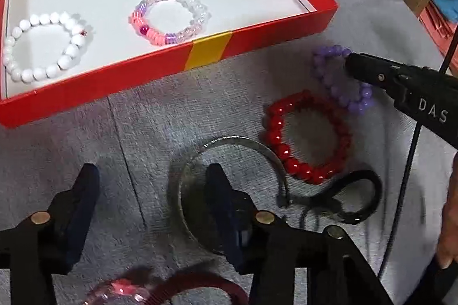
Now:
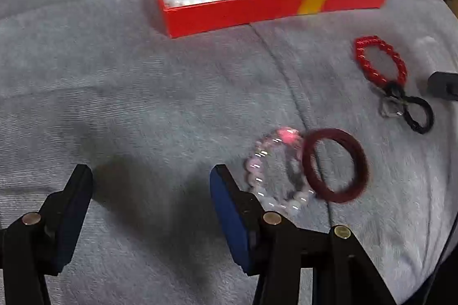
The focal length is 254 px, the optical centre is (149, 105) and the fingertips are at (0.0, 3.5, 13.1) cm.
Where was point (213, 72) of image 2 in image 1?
[38, 192]
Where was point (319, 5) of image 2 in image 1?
[219, 52]
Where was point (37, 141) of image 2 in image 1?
out of view
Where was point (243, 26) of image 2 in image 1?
[98, 104]
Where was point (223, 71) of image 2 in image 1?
[51, 189]
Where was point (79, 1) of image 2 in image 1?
out of view
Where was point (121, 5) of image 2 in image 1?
out of view
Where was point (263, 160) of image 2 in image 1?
out of view
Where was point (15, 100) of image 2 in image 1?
out of view
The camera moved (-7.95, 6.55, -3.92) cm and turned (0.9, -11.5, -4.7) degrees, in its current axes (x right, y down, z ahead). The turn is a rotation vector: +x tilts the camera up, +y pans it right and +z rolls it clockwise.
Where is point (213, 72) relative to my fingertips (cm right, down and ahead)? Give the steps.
Same point in image 1: (38, 192)
Lens distortion: too large to triangulate
Estimated depth: about 16.4 cm
Right of the camera: about 4.3 cm
Down from the camera: about -2.2 cm
From the fingertips = (right, down, depth) - fingertips = (4.3, -2.2, 16.4) - (0.0, 3.5, 13.1) = (4.3, -5.7, 3.3) cm
Would closing now pinch that exact spot? no
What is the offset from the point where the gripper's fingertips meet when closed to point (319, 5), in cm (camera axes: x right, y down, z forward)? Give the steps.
Same point in image 1: (219, 52)
Lens distortion: too large to triangulate
Estimated depth: about 17.9 cm
Right of the camera: about 15.5 cm
Down from the camera: about -9.0 cm
From the fingertips = (right, down, depth) - fingertips = (15.5, -9.0, 17.9) - (0.0, 3.5, 13.1) = (15.5, -12.5, 4.8) cm
Would closing now pinch that exact spot? no
